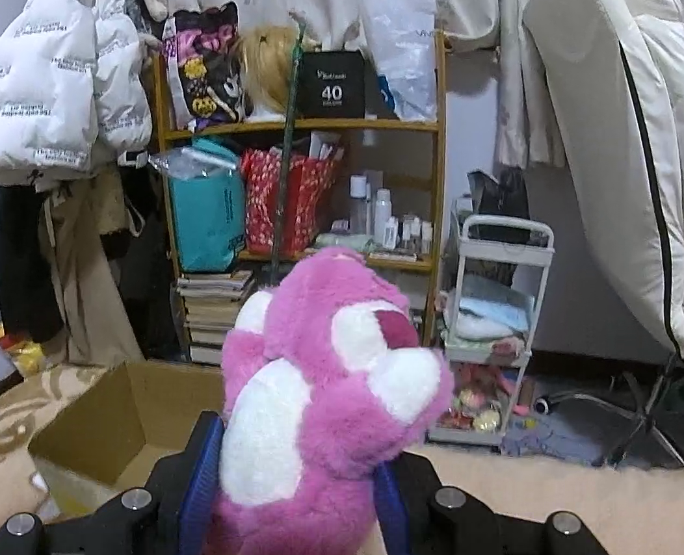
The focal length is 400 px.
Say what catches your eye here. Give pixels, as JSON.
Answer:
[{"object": "leaning mattress", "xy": [640, 162]}]

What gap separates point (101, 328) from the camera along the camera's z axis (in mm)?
1007

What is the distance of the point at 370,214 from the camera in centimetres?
102.3

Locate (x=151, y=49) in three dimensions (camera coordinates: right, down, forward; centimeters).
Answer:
(-46.7, -61.3, 84.0)

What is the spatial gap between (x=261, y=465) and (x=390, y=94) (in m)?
0.901

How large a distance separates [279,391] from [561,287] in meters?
1.276

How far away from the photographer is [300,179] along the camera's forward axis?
0.909 metres

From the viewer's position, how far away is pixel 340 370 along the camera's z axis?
3.99 inches

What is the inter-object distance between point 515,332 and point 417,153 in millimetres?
579

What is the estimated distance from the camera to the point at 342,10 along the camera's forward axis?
0.860 m

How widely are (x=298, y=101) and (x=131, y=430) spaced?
30.75 inches

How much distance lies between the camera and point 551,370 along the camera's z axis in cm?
121.8

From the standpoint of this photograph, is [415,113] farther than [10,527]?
Yes

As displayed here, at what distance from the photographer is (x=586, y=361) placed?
1.182 m

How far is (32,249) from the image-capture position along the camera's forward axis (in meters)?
0.816

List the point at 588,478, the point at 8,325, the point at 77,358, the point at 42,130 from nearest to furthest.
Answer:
the point at 588,478, the point at 42,130, the point at 8,325, the point at 77,358

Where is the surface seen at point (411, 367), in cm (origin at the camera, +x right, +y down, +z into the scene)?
(1.8, 2.2, 9.7)

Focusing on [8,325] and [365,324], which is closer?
[365,324]
